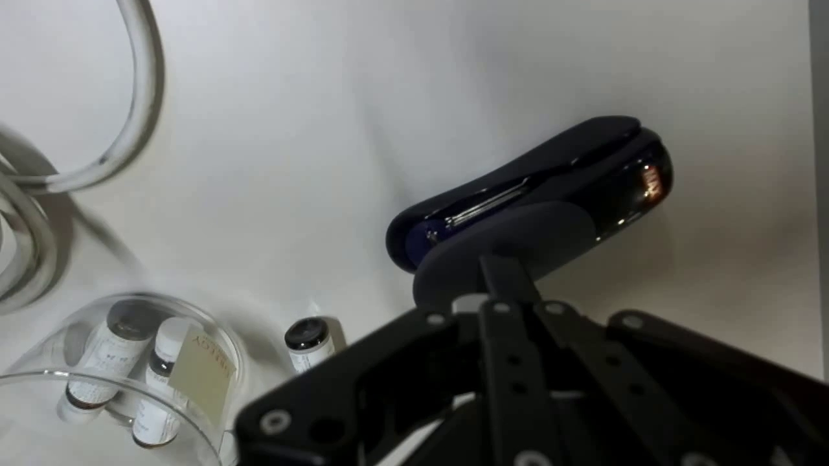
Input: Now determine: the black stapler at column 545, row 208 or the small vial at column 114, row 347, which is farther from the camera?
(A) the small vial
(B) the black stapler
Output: (A)
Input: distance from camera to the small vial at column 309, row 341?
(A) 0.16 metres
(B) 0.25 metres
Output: (B)
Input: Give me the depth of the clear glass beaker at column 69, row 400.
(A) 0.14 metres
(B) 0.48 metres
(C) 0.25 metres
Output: (C)
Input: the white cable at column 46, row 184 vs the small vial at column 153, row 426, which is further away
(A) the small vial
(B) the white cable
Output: (A)
